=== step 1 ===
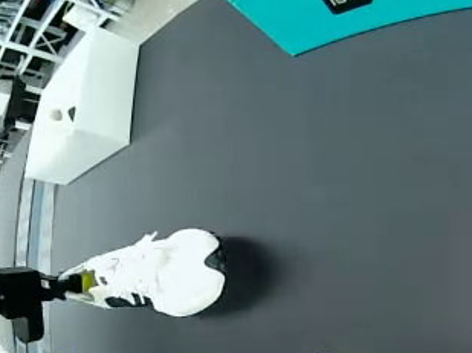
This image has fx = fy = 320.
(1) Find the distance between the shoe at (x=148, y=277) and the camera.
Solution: 0.363 m
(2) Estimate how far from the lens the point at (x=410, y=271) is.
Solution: 0.289 m
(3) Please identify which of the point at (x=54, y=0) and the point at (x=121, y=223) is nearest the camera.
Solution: The point at (x=121, y=223)
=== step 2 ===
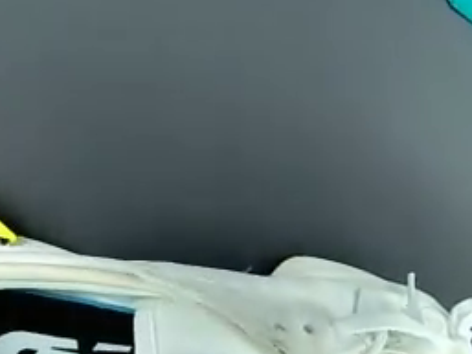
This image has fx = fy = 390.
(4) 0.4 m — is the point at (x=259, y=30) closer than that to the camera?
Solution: Yep
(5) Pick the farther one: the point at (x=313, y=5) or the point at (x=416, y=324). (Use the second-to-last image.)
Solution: The point at (x=313, y=5)
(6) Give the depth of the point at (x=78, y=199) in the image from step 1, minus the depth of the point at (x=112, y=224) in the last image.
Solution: 0.644 m
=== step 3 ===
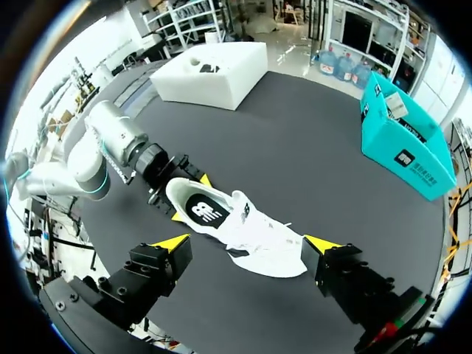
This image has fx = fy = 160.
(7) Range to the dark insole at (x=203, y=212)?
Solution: 0.297 m
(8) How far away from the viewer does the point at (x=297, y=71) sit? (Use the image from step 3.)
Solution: 1.841 m
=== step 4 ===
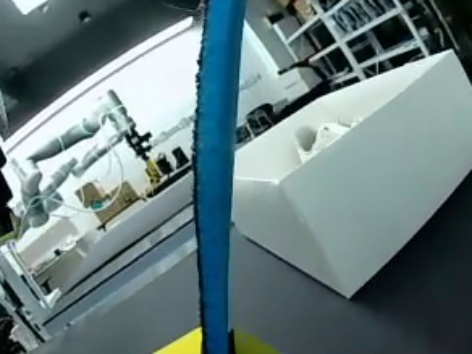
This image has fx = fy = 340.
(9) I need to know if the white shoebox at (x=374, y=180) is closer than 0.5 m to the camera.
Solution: Yep
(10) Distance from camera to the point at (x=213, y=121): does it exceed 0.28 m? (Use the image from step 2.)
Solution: Nope
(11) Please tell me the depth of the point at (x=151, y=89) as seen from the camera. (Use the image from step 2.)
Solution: 0.195 m
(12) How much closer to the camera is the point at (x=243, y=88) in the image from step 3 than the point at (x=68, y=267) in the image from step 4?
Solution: 3.461 m
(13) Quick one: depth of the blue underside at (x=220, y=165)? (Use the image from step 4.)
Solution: 0.073 m
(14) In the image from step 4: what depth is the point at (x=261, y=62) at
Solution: 4.657 m
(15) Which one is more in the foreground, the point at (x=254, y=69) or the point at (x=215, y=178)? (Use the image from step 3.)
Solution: The point at (x=215, y=178)
